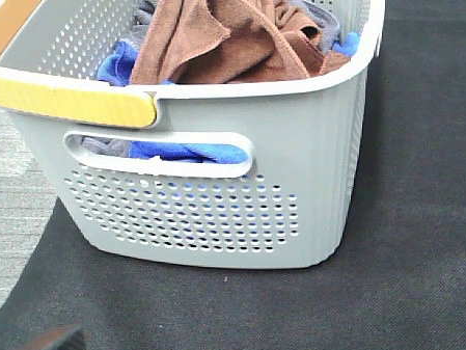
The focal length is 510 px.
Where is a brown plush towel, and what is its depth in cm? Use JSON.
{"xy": [228, 41], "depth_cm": 45.3}
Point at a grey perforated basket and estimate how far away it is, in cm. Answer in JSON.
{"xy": [216, 196], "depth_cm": 35.4}
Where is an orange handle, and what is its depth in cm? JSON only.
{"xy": [52, 88], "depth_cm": 29.2}
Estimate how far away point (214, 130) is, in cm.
30.2
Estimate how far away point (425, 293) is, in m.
0.409
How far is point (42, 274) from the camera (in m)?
0.437
